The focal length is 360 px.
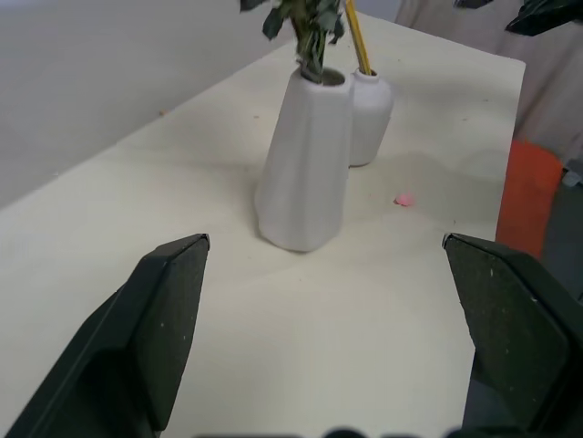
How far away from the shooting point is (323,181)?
25.6 centimetres

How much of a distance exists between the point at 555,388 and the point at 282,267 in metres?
0.235

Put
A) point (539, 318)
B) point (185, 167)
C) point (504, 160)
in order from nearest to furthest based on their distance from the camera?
point (539, 318) < point (185, 167) < point (504, 160)

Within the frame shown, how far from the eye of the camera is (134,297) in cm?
6.6

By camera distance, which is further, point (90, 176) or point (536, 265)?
point (90, 176)

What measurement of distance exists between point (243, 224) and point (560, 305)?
267 mm

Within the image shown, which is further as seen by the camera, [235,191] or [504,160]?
[504,160]

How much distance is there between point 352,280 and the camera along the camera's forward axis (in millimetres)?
290

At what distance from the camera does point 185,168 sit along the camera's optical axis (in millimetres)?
355

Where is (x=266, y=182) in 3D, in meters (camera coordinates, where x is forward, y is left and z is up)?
(0.271, 0.019, 0.029)

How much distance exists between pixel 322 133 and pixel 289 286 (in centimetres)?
12.0

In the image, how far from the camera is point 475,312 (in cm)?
8.6

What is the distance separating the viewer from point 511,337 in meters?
0.072

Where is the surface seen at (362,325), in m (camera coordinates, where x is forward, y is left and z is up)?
(0.265, -0.052, -0.077)

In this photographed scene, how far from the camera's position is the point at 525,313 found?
68 millimetres

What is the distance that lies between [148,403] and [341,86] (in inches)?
7.98

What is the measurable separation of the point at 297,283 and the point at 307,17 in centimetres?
18.3

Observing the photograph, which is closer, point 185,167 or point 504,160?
point 185,167

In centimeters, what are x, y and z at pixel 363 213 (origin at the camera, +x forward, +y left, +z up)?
(34.3, -6.8, 0.8)

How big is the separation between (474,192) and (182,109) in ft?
1.142

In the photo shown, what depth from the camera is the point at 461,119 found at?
1.637ft

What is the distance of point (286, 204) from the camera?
0.269 m

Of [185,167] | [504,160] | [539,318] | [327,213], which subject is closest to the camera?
[539,318]
